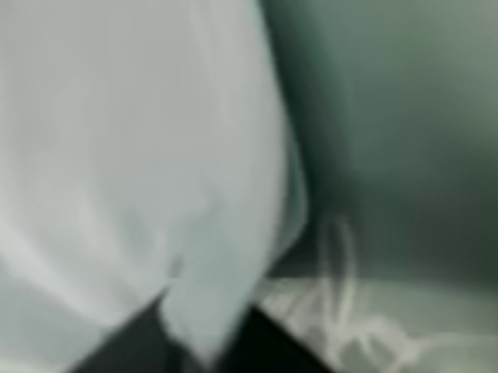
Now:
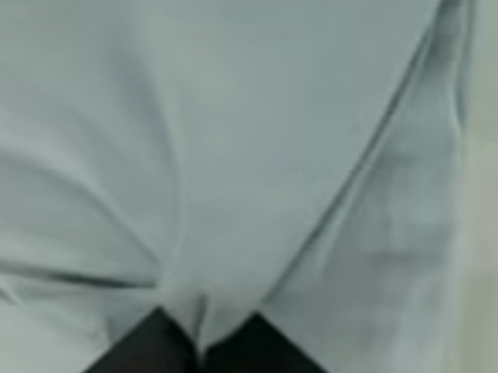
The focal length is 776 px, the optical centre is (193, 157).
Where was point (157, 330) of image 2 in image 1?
on the gripper
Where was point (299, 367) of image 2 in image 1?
on the gripper
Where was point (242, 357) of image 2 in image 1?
on the gripper
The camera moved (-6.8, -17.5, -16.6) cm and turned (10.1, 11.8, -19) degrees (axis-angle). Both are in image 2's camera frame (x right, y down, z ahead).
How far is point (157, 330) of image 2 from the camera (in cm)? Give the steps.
In image 1: it moves with the camera, so can't triangulate
Estimated depth ≈ 16.2 cm
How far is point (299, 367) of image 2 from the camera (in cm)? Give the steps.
In image 1: it moves with the camera, so can't triangulate
Estimated depth ≈ 14.3 cm
